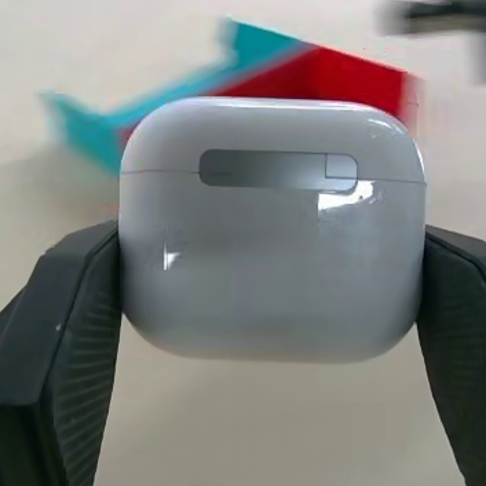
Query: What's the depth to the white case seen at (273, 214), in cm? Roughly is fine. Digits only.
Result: 9
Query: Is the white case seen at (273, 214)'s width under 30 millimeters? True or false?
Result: False.
